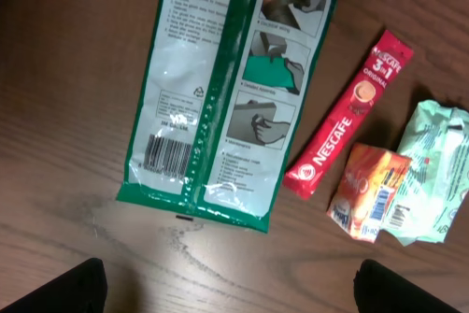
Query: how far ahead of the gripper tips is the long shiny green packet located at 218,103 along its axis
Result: 174 millimeters
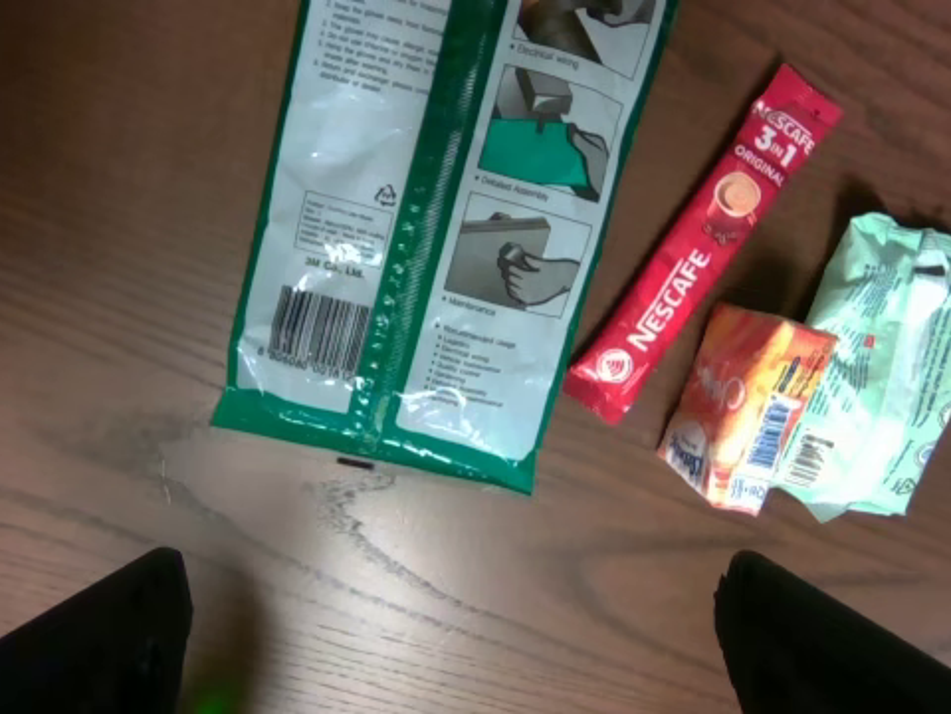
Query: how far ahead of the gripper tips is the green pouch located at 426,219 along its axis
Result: 174 millimeters
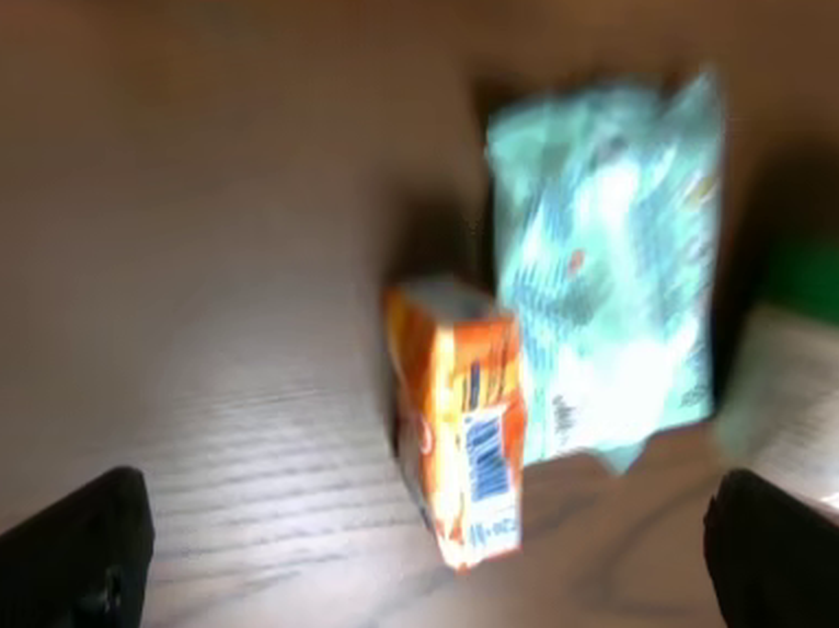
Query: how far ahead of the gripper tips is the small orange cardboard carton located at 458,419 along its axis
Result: 84 millimeters
